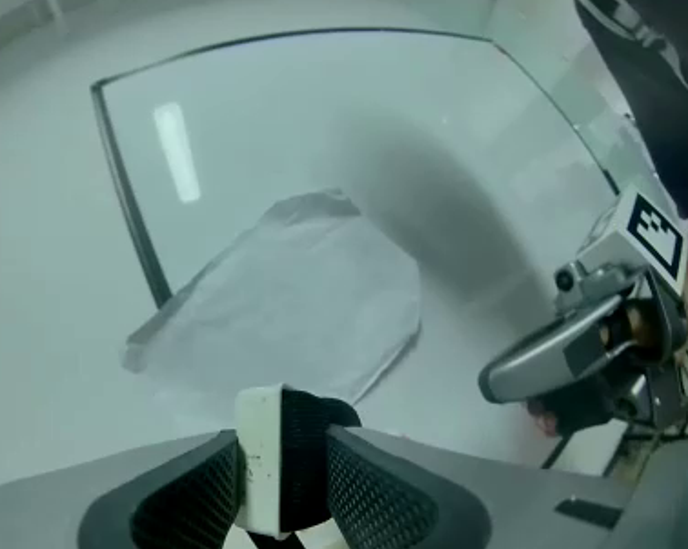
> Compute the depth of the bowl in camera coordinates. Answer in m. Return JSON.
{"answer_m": null}
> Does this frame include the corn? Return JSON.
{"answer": false}
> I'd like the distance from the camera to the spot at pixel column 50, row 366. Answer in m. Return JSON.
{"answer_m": 0.172}
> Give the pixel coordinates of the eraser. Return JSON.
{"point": [259, 459]}
